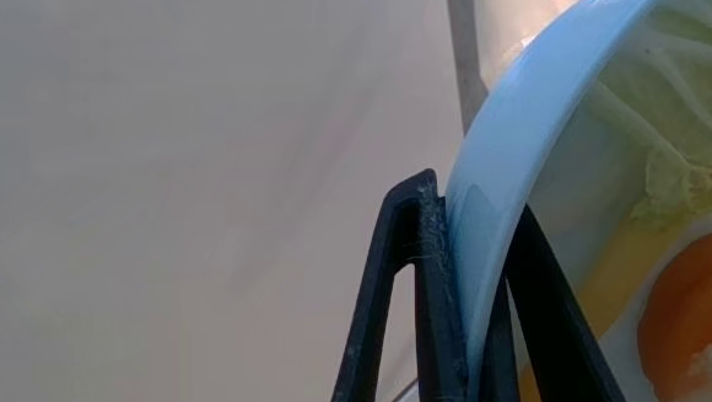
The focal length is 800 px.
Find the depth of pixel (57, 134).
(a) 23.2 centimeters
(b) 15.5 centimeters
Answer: a
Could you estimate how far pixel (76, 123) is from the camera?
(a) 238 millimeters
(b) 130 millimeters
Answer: a
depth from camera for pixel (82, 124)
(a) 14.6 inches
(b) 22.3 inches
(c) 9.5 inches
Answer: c
